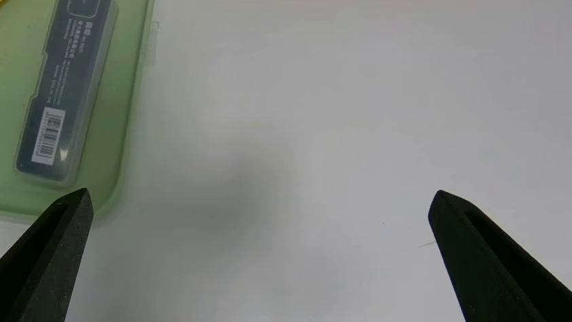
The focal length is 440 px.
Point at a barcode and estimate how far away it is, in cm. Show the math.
Position in the image: (53, 115)
Endpoints: (41, 163), (54, 109)
Apparent span = √((54 - 41)² + (163 - 109)²) = 56 px
True span ≈ 3.4 cm
Distance from the camera = focal length · true span / apparent span = 440 · 3.4 / 56 = 26.7 cm
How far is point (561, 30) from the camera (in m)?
0.292
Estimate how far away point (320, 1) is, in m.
0.292
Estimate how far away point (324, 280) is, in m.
0.274
